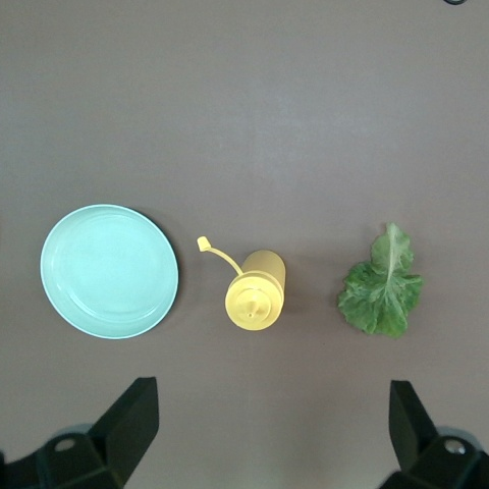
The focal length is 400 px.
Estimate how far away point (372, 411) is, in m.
0.622
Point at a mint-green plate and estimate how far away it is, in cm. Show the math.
Position in the image: (110, 275)
Edges: (41, 272), (177, 272)
Span in pixels = 177 − 41 = 136 px
True span ≈ 19.7 cm
Depth = focal length × true span ÷ span in pixels = 400 × 19.7 ÷ 136 = 57.9 cm
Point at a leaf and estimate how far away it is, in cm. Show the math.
Position in the image: (377, 300)
Edges: (364, 331), (404, 233)
Span in pixels = √((404 − 364)² + (331 − 233)²) = 106 px
True span ≈ 15.5 cm
Depth = focal length × true span ÷ span in pixels = 400 × 15.5 ÷ 106 = 58.5 cm
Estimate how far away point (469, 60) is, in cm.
53.5
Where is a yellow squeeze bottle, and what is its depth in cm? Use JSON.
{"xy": [255, 294], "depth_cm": 41.4}
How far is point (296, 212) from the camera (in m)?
0.571
